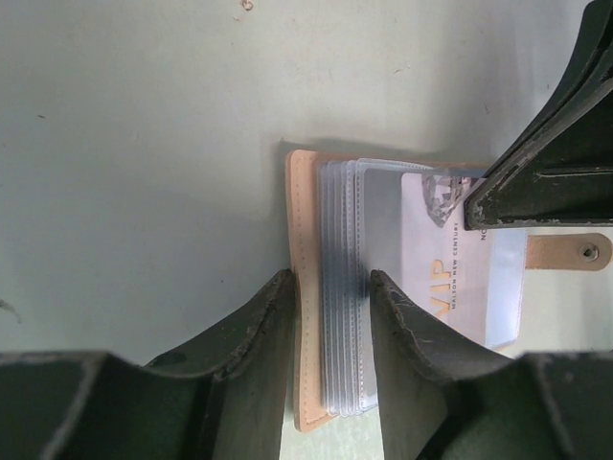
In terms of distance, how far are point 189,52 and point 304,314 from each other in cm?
9.6

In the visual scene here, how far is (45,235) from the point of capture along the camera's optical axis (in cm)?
11.4

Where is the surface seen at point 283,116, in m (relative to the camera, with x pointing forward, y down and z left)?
(0.152, -0.042, 0.008)

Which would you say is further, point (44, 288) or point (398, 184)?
point (398, 184)

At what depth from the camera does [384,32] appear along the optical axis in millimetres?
178

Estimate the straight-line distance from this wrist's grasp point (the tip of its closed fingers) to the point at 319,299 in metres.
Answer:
0.010

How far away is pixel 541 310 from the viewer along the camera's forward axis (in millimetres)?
265

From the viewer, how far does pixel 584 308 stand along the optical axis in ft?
0.995

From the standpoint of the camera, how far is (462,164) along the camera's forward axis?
21.0 centimetres

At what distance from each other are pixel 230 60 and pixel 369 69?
0.208ft

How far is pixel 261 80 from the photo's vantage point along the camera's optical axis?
0.482ft

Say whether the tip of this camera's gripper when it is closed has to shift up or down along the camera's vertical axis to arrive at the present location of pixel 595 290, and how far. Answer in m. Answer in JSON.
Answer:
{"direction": "down", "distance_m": 0.031}

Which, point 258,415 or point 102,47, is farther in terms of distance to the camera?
point 102,47

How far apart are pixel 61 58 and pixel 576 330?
34.7 cm

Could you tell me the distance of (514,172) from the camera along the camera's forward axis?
169 millimetres

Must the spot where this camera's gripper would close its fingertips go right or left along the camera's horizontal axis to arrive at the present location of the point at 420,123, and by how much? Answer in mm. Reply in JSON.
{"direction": "right", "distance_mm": 45}

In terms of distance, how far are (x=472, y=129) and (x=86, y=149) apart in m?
0.182

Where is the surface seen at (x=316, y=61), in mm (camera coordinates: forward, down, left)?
(160, -65, -4)

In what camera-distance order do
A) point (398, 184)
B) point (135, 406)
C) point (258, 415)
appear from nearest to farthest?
1. point (135, 406)
2. point (258, 415)
3. point (398, 184)

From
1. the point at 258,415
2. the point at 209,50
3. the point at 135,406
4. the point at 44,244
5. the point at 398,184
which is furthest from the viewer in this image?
the point at 398,184

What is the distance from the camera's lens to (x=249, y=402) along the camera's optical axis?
0.072m

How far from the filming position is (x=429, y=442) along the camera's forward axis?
5.9cm

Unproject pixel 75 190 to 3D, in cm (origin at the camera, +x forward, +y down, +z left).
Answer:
(11.7, -1.1, 6.3)

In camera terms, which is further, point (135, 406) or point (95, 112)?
point (95, 112)

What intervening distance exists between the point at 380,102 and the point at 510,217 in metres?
0.076

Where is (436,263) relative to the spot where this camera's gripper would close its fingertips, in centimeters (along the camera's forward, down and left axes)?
(2.4, -0.4, -4.7)

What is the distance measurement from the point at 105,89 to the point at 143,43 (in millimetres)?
18
